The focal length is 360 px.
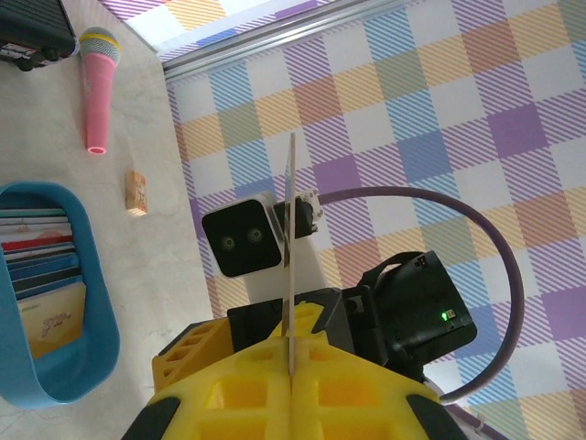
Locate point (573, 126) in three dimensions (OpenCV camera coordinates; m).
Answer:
(0.536, -0.177, 0.667)

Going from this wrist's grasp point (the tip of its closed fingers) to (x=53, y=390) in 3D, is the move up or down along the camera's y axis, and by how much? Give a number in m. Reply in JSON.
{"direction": "down", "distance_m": 0.111}

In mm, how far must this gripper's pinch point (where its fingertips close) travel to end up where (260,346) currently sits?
14

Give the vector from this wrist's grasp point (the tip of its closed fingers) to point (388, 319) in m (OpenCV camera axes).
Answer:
(0.068, 0.032, 0.152)

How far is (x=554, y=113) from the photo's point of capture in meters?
0.67

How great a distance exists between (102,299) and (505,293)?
0.68 m

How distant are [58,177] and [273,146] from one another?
45.4 centimetres

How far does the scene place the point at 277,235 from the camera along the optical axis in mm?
204

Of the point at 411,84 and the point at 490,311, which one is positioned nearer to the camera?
the point at 490,311

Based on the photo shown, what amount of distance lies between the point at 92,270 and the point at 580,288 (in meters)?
0.79

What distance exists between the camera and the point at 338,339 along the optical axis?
14.7 cm

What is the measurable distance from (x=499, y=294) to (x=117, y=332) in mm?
656

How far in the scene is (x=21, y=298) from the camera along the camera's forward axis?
0.29m

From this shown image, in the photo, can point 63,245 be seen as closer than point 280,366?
No

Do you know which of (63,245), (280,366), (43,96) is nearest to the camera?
(280,366)

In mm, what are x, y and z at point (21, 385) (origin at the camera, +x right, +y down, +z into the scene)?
(-197, 122, 264)

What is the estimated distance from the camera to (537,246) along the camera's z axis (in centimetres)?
66.7

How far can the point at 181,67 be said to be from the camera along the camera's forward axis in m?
0.79

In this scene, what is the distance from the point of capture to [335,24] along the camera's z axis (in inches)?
29.55

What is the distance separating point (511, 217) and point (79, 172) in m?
0.72

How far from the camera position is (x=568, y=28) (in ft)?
2.23

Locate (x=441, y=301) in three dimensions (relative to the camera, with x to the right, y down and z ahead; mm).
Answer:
(101, 52, 235)

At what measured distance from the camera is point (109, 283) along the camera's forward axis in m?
0.43

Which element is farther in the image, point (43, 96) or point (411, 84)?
point (411, 84)

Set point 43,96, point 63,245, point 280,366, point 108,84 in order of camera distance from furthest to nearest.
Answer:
point 108,84 > point 43,96 > point 63,245 > point 280,366

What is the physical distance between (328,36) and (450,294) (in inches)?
27.21

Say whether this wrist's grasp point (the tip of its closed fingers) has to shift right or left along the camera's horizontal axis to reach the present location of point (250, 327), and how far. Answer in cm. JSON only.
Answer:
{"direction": "left", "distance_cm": 2.2}
